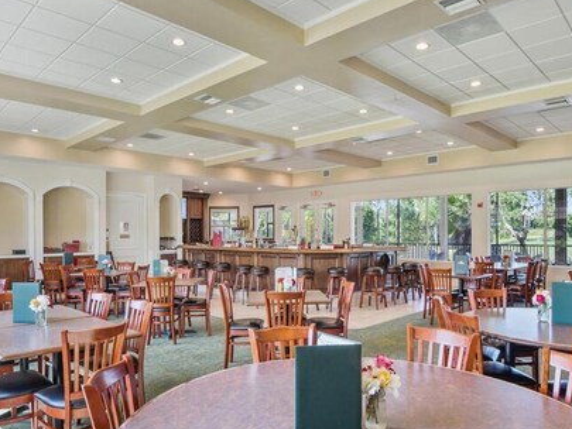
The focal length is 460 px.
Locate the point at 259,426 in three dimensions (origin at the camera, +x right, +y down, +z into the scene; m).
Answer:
(-0.09, 0.74, 1.58)

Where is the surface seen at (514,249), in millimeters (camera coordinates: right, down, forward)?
(5820, 888, 11581)

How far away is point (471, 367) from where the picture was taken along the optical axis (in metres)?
2.36

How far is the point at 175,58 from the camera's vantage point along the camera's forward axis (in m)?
5.79

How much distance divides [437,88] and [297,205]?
10216 mm

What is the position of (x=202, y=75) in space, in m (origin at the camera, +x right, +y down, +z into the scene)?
(-1.14, -1.90, 6.38)

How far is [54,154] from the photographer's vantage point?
10102 millimetres

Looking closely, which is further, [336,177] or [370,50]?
[336,177]

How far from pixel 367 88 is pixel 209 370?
4145 millimetres

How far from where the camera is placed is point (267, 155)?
11.4 metres

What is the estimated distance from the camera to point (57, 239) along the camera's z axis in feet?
39.7

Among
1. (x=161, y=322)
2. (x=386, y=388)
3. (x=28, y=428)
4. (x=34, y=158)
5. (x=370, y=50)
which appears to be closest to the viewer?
(x=386, y=388)

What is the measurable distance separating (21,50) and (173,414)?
5387 mm

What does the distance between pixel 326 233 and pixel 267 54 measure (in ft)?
36.8

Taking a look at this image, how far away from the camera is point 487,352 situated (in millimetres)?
3800

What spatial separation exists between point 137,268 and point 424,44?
21.4ft

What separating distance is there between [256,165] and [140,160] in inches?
152

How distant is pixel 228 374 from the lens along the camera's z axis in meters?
2.19

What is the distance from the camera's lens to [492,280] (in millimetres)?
7626

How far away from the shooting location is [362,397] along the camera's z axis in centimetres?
154

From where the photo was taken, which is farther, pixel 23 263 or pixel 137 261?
pixel 137 261

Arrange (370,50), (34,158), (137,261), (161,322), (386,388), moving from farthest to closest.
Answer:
(137,261) > (34,158) > (161,322) > (370,50) > (386,388)

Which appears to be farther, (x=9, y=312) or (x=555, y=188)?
(x=555, y=188)
